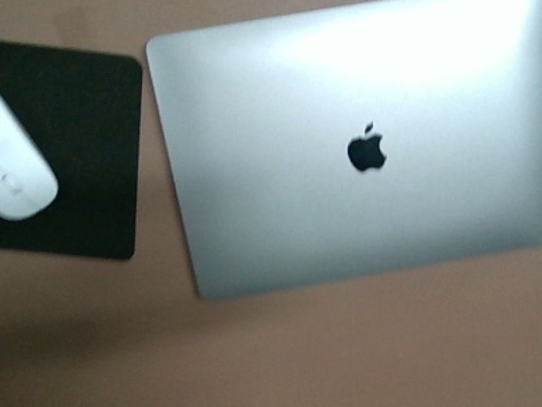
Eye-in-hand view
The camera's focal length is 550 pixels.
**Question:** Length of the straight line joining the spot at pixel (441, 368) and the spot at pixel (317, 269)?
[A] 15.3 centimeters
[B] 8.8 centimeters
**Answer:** [A] 15.3 centimeters

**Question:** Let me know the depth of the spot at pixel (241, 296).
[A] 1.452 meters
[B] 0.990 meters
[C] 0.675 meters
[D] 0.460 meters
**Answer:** [D] 0.460 meters

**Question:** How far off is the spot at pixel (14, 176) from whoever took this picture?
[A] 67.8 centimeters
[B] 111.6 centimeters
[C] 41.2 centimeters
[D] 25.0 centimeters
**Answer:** [C] 41.2 centimeters

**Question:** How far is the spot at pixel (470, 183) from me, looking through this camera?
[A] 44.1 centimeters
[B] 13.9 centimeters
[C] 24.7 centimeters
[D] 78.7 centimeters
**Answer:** [A] 44.1 centimeters

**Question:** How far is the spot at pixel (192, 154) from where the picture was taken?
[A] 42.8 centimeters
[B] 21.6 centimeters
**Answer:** [A] 42.8 centimeters

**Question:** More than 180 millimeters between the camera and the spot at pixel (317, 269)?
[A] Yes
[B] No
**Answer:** [A] Yes

